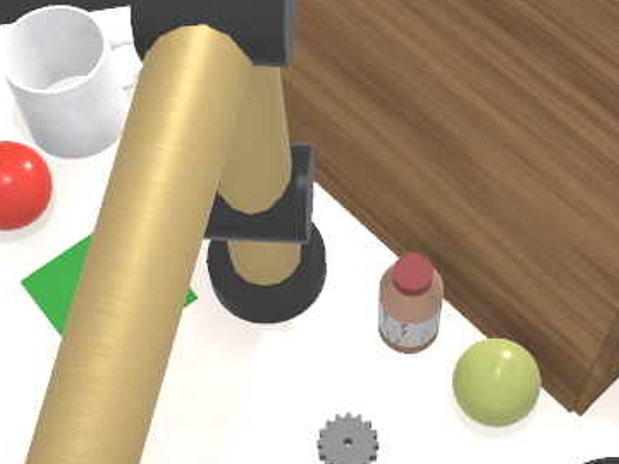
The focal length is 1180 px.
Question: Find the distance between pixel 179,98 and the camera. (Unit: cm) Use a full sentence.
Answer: From the viewpoint of this photo, pixel 179,98 is 60.6 cm away.

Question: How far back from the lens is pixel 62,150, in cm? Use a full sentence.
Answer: From the lens, pixel 62,150 is about 104.0 cm away.

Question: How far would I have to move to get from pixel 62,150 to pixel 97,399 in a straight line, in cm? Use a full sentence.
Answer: Pixel 62,150 and pixel 97,399 sit about 48.7 cm from each other.

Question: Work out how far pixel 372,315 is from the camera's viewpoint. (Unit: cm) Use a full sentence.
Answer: The range from the camera to pixel 372,315 is 97.2 cm.

